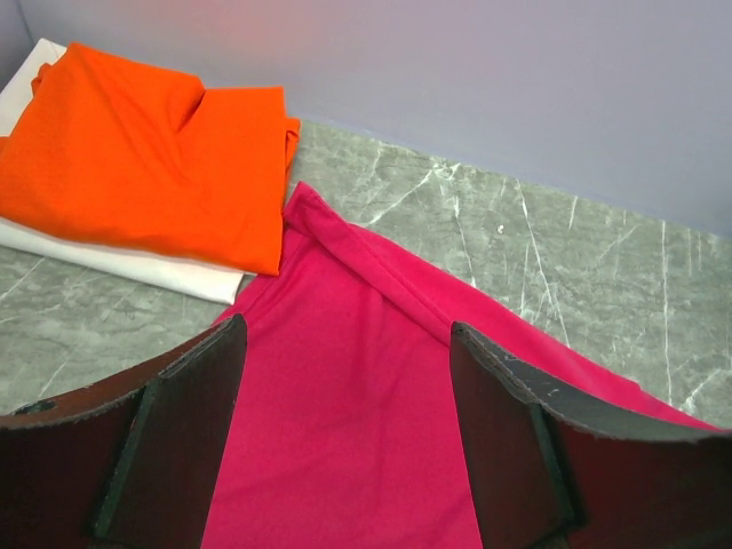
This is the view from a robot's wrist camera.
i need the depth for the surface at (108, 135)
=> 39.1 cm.
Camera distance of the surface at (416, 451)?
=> 39.3 cm.
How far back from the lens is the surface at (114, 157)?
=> 38.4 cm.
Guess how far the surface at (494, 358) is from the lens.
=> 10.7 cm.
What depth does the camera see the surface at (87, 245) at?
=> 37.7 cm.
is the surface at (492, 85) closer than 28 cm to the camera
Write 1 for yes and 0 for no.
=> 0
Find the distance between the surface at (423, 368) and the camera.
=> 43.1 cm.
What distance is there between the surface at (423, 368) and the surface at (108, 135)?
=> 35.7 cm.
